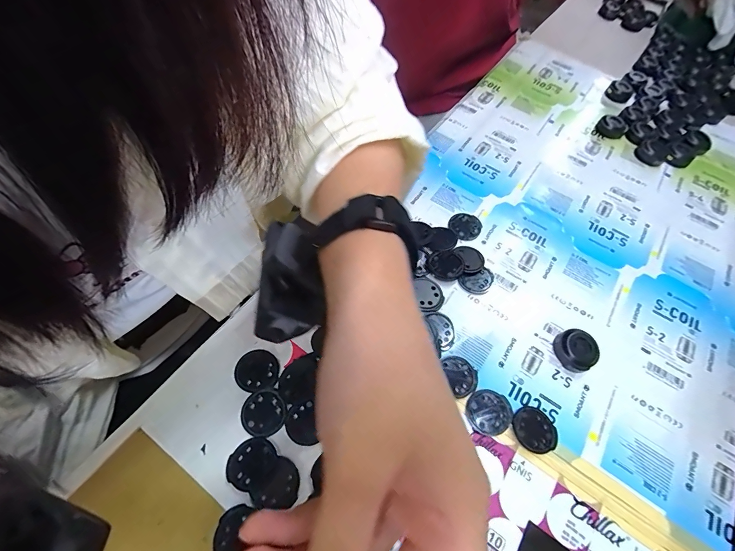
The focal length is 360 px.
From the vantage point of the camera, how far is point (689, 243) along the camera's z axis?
0.35m

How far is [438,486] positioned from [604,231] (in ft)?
1.10

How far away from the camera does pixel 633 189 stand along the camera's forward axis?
381 millimetres

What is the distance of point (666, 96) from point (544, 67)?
157 mm

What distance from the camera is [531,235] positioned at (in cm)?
33.7

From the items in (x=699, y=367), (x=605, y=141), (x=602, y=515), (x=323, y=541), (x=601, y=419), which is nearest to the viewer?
(x=323, y=541)

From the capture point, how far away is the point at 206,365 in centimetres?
25.5

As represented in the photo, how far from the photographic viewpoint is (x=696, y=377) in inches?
10.85

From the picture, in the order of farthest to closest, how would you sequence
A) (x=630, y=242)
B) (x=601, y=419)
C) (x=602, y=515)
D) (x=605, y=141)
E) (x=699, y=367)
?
(x=605, y=141) > (x=630, y=242) > (x=699, y=367) > (x=601, y=419) > (x=602, y=515)

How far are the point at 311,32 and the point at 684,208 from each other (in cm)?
41.2

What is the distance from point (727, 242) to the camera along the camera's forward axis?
1.148ft

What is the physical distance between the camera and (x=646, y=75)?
493mm

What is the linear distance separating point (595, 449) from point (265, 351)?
23.6cm

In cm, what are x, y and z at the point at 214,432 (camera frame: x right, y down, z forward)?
(-9.9, 10.2, 23.4)

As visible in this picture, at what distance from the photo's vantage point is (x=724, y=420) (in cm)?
25.7

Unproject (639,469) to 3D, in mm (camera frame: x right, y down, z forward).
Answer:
(181, 129, 239)

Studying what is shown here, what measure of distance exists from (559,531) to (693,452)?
0.377 ft

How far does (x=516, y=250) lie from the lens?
12.84 inches

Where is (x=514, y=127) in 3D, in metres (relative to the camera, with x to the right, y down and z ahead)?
(0.173, -0.174, 0.423)

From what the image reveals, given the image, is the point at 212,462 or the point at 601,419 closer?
the point at 212,462

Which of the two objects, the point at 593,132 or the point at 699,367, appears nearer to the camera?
the point at 699,367

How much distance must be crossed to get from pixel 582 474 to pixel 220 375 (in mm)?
251

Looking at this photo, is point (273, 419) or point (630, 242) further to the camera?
point (630, 242)
